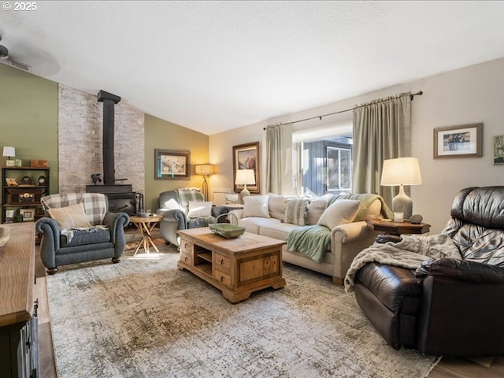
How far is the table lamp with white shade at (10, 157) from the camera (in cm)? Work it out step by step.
Opposite edges: (9, 146), (9, 167)
Real size ≈ 34.9 cm
Size in the image = 167 − 146 = 21 px
Focal length ≈ 280 px
Distance = focal length × real size ÷ size in the image = 280 × 34.9 ÷ 21 = 465.3 cm
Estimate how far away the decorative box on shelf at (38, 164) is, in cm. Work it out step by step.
Opposite edges: (30, 163), (48, 164)
Real size ≈ 32.2 cm
Size in the image = √((48 − 30)² + (164 − 163)²) = 18 px
Distance = focal length × real size ÷ size in the image = 280 × 32.2 ÷ 18 = 500.9 cm
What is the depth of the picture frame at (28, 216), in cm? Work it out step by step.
Opposite edges: (19, 214), (35, 214)
Real size ≈ 27.0 cm
Size in the image = 35 − 19 = 16 px
Distance = focal length × real size ÷ size in the image = 280 × 27.0 ÷ 16 = 472.5 cm
